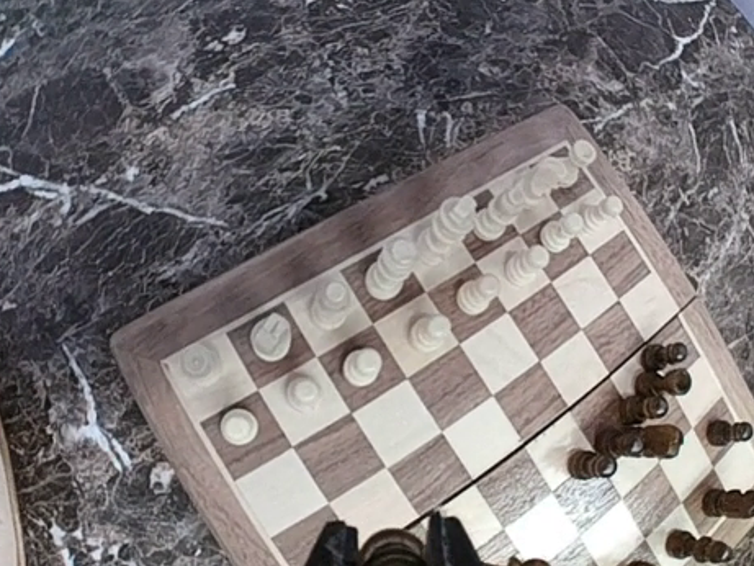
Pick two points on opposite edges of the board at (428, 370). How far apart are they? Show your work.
True span ≈ 14.4 cm
Edges: (337, 216), (488, 472)
Span in pixels = √((488 - 337)² + (472 - 216)²) = 297 px
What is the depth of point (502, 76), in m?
0.35
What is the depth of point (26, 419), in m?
0.24
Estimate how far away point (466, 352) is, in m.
0.26
